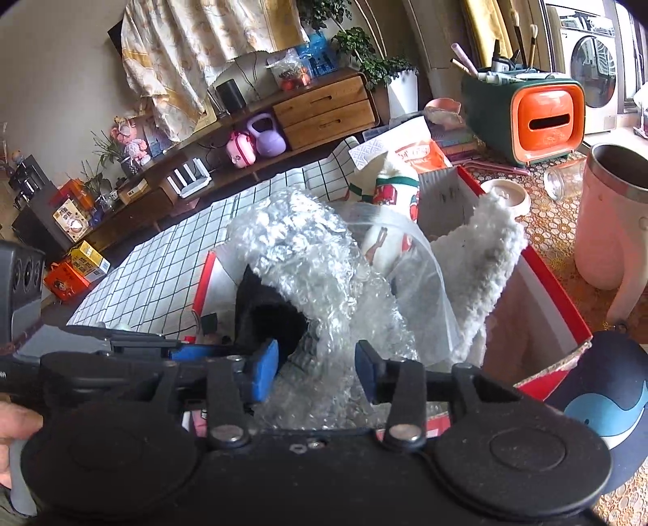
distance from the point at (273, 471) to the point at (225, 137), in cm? 210.3 cm
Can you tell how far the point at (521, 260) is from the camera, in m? 0.178 m
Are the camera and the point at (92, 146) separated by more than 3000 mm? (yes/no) No
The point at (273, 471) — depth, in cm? 4.6 cm
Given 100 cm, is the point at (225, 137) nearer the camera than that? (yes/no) No
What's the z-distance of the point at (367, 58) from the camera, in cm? 135.6 cm
